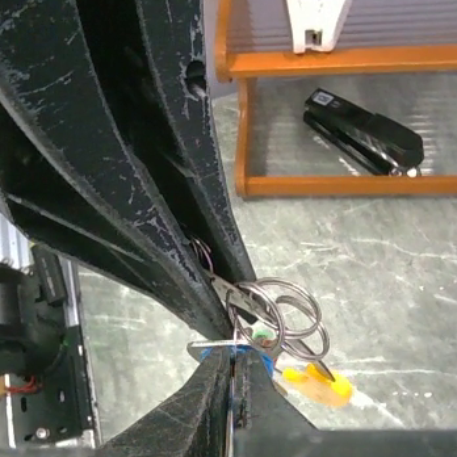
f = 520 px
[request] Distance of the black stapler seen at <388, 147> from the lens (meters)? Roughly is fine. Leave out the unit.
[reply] 0.53
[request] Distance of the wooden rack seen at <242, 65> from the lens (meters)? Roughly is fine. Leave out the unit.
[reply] 0.45
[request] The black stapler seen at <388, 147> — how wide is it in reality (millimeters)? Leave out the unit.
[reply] 56
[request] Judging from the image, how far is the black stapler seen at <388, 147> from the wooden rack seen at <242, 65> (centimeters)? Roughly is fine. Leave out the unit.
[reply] 18
